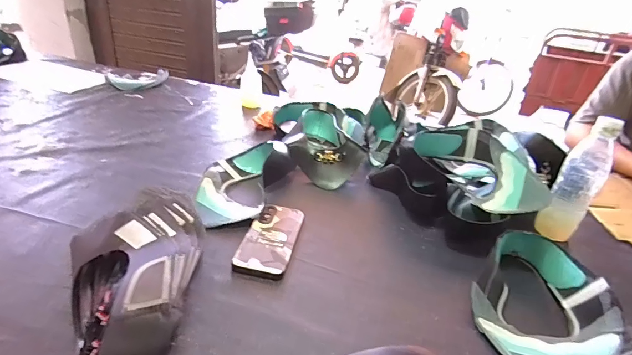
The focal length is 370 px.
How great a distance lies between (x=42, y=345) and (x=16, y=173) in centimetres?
45.1

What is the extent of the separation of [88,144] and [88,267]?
490mm

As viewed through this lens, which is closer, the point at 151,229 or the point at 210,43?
the point at 151,229

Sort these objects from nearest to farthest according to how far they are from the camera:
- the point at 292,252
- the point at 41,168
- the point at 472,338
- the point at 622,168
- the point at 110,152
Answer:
the point at 472,338 < the point at 292,252 < the point at 41,168 < the point at 110,152 < the point at 622,168

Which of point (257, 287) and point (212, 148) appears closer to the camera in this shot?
point (257, 287)

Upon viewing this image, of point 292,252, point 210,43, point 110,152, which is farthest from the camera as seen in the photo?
point 210,43

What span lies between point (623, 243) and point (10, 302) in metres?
0.985

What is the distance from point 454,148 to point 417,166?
3.03 inches

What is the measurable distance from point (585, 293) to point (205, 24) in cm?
224.0

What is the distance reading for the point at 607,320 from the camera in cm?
46.5

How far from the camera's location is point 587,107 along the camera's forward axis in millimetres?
1092

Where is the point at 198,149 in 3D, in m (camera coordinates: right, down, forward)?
(-0.274, -0.065, 0.855)

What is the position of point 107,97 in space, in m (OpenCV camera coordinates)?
(-0.647, -0.248, 1.135)

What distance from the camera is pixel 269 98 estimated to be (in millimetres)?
1140

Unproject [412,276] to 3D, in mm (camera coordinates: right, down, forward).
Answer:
(150, 153, 568)

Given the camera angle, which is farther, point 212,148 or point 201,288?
point 212,148

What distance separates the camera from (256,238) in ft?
1.888

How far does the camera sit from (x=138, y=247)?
1.588 feet

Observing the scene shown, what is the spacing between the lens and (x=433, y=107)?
9.150ft

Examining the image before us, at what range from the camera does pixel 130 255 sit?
46.2 centimetres

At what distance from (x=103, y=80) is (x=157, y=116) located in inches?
14.80

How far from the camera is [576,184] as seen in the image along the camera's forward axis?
63.6 centimetres

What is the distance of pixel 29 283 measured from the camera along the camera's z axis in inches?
18.55
